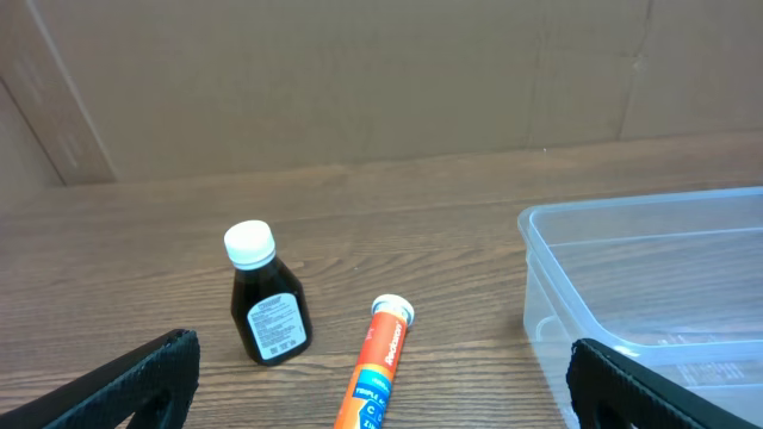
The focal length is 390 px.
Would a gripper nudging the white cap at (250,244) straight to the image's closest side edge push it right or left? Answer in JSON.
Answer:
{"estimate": "left"}
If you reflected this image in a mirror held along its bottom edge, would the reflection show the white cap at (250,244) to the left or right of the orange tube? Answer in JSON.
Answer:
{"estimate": "left"}
